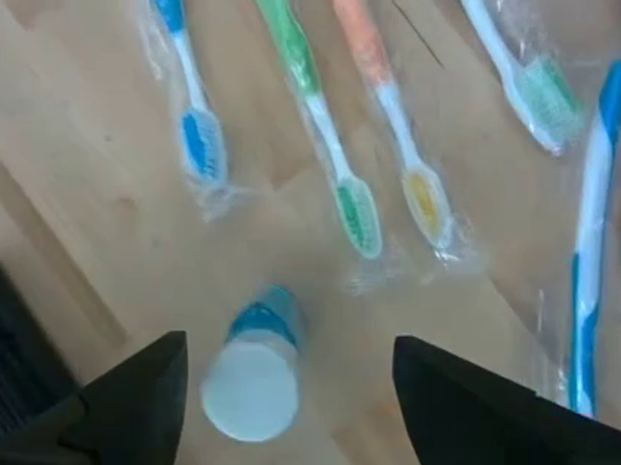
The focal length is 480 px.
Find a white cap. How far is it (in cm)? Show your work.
Pixel: (249, 388)
Endpoints: (249, 341), (249, 442)
Apparent span = 442 − 341 = 101 px
Actual span ≈ 2.2 cm
Depth = focal length × actual span ÷ apparent span = 480 × 2.2 ÷ 101 = 10.5 cm
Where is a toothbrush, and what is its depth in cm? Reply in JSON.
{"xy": [357, 207], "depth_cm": 19.1}
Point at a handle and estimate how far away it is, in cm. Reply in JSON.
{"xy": [289, 34], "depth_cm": 18.9}
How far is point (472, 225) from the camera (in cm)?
18.7
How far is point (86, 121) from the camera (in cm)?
20.7
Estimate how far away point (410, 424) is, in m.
0.097
